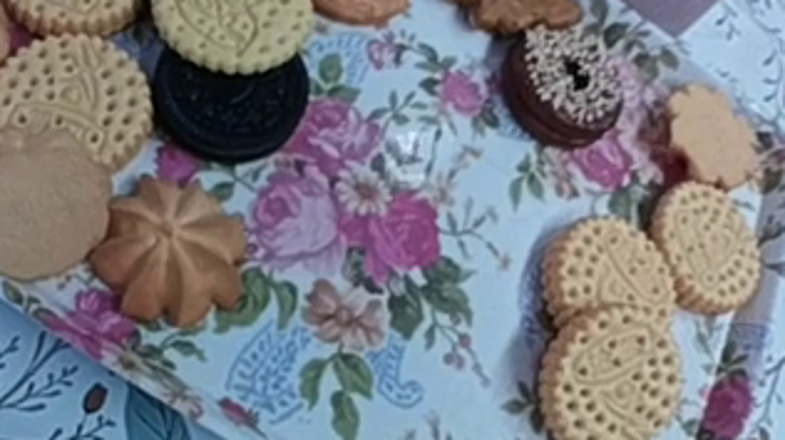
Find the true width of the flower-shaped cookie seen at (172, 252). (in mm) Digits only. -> 38
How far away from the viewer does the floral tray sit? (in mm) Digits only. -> 241
